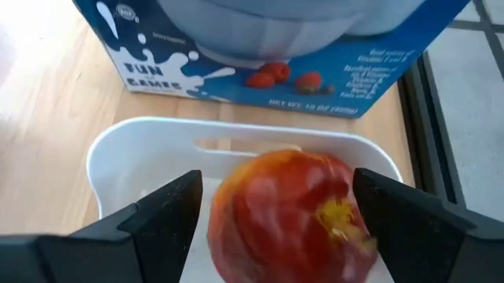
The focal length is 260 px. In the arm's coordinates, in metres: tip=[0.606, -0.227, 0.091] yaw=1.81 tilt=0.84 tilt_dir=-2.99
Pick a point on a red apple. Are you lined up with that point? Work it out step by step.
Red apple: at (291, 205)
Where the gripper would land if lowered vertically: (275, 183)
Offset right in the image ≈ 0.002 m
Offset up in the image ≈ -0.012 m
Image right, in the arm's axes = (cos(yaw), sin(yaw)) = (cos(1.81), sin(1.81)) = (-0.237, 0.972)
Image up, in the arm's axes = (-sin(yaw), cos(yaw)) = (-0.972, -0.237)
Move = offset right * image right + offset up * image up = 0.002 * (-0.237, 0.972) + (-0.012) * (-0.972, -0.237) = (0.011, 0.005) m
New position = tip + move = (0.606, -0.227) + (0.011, 0.005) = (0.617, -0.222) m
Length of the move = sqrt(0.011^2 + 0.005^2) = 0.012 m
Lined up (within 0.02 m)? 0.012 < 0.02, so yes
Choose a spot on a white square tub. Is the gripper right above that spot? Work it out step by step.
White square tub: at (157, 129)
Where the gripper would land if lowered vertically: (275, 183)
Offset right in the image ≈ -0.053 m
Offset up in the image ≈ 0.023 m
Image right, in the arm's axes = (cos(yaw), sin(yaw)) = (cos(1.81), sin(1.81)) = (-0.237, 0.972)
Image up, in the arm's axes = (-sin(yaw), cos(yaw)) = (-0.972, -0.237)
Move = offset right * image right + offset up * image up = -0.053 * (-0.237, 0.972) + 0.023 * (-0.972, -0.237) = (-0.010, -0.057) m
New position = tip + move = (0.606, -0.227) + (-0.010, -0.057) = (0.596, -0.284) m
Length of the move = sqrt((-0.010)^2 + (-0.057)^2) = 0.058 m
Lined up (within 0.02 m)? 0.058 >= 0.02, so no
